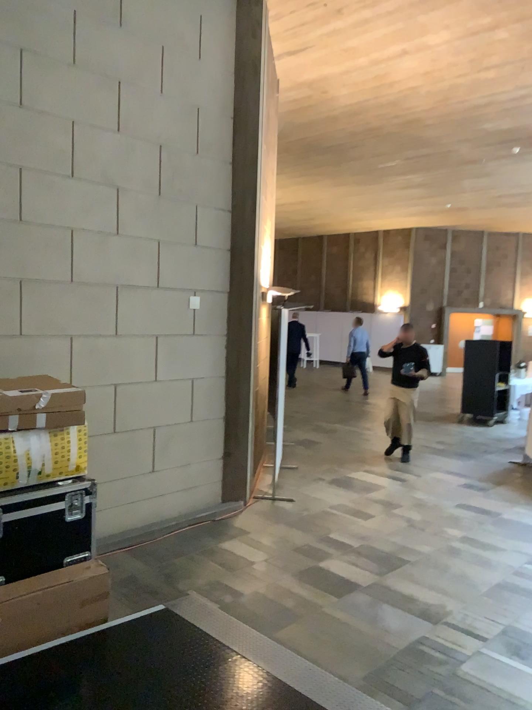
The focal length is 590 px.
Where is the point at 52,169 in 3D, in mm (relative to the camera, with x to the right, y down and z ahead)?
(-1549, -1326, 4285)

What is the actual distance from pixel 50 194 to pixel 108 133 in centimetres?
68

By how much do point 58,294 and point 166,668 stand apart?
2661mm

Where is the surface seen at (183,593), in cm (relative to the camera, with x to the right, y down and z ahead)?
(-56, 159, 393)

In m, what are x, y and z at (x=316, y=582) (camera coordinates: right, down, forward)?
(0.34, 1.60, 4.14)

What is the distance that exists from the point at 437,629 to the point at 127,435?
2724 millimetres

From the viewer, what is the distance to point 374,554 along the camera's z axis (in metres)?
4.63

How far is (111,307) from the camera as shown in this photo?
4.72 meters

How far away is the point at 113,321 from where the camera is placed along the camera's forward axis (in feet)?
15.5

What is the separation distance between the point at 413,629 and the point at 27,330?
10.7 feet

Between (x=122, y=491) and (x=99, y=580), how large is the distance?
1366mm

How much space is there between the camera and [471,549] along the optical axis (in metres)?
4.81

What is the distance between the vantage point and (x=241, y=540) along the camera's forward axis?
4820mm

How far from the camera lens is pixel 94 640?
3.45 metres

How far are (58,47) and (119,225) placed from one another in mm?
1296

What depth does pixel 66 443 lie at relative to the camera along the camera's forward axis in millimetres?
3602

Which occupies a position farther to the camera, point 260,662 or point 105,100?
point 105,100

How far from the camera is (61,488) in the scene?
11.6 feet

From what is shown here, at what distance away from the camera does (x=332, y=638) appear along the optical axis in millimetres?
3465
